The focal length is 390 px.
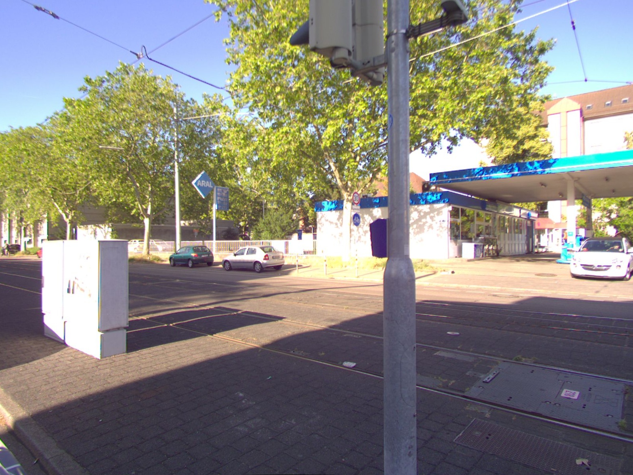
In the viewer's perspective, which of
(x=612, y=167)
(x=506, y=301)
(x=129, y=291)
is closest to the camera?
(x=129, y=291)

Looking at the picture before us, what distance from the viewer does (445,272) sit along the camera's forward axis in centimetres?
1784

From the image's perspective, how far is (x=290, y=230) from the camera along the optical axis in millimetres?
34055

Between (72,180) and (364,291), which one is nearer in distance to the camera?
(364,291)

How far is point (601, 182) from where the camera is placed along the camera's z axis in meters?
23.9

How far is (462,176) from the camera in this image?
2252 cm

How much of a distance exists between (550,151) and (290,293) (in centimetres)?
5043

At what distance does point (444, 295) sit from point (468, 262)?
1242cm

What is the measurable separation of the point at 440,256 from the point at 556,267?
5770 millimetres

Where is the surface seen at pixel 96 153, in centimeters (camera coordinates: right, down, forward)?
(-1624, -602, 2823)

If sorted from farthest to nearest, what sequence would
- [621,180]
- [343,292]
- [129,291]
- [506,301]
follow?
[621,180], [343,292], [506,301], [129,291]

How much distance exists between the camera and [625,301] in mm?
10079

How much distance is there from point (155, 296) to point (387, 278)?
1020 centimetres

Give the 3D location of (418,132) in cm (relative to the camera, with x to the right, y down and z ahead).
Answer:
(50, -50, 197)

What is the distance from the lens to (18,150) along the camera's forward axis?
37397 mm

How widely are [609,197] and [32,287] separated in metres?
36.9

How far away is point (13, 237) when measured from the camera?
71197 millimetres

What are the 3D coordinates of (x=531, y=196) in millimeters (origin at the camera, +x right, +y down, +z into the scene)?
(16036, -2995, 30470)

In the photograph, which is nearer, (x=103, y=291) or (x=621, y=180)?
(x=103, y=291)

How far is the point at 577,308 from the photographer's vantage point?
27.7 ft

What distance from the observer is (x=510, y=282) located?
14849 millimetres

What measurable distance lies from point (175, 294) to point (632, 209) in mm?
43743

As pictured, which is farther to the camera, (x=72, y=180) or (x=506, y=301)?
(x=72, y=180)
